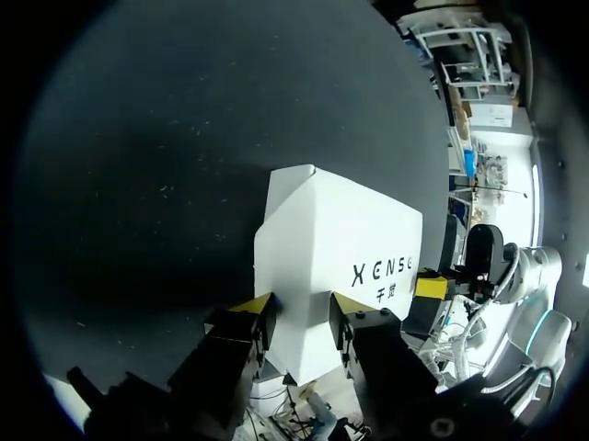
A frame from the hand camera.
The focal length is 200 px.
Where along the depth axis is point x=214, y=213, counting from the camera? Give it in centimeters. roughly 10.8 centimeters
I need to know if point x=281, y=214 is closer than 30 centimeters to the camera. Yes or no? yes
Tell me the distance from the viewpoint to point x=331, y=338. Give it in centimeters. roughly 12.0 centimeters
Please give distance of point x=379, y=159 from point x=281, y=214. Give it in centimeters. roughly 16.3 centimeters
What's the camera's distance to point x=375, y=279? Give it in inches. roughly 5.8 inches
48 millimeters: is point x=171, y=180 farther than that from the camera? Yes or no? yes
